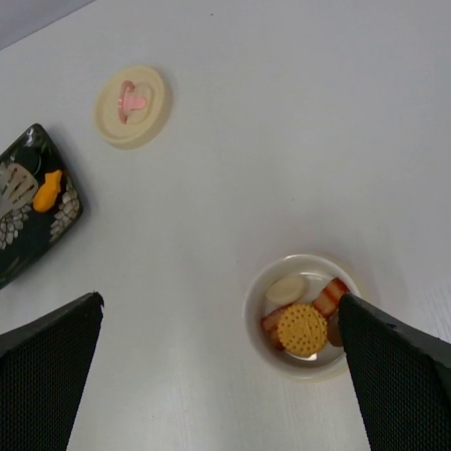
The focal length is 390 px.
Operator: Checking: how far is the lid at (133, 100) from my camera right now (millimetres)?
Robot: 519 millimetres
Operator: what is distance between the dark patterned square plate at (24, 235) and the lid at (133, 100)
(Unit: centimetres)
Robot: 25 centimetres
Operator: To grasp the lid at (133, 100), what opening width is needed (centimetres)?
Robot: 11 centimetres
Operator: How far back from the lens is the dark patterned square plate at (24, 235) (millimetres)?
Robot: 558 millimetres
